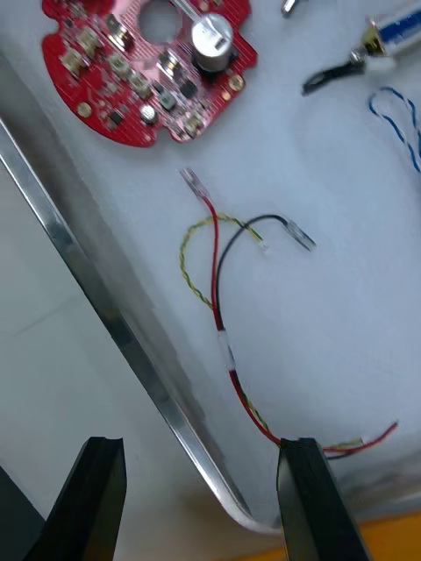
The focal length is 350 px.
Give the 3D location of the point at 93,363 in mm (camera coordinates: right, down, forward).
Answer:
(-68, 52, 215)

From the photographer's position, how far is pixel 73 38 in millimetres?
148

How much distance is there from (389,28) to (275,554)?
308 millimetres

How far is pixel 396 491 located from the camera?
181 millimetres

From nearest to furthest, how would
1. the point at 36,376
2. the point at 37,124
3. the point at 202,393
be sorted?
1. the point at 37,124
2. the point at 202,393
3. the point at 36,376

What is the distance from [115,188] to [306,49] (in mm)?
108

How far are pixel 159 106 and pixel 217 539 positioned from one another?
10.89 inches

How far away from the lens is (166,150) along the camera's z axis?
0.553ft

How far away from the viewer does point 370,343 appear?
7.11 inches

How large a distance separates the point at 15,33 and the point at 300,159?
0.145 metres

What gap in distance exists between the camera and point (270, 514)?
195 mm

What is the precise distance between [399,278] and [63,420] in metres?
0.222

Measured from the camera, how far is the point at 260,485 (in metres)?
0.201

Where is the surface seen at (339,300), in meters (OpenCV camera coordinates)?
(0.070, 0.010, 0.177)

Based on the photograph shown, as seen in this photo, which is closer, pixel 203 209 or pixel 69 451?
pixel 203 209

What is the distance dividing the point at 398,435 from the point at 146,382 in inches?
5.62

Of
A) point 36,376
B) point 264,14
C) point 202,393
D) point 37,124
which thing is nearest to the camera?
point 264,14

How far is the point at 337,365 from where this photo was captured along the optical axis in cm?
18.6

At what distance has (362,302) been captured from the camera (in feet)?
0.578

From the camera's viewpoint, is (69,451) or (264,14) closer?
(264,14)

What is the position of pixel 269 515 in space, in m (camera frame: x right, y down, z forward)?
(0.038, 0.134, 0.194)

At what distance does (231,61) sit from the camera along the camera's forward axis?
0.150m

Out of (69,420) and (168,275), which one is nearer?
(168,275)
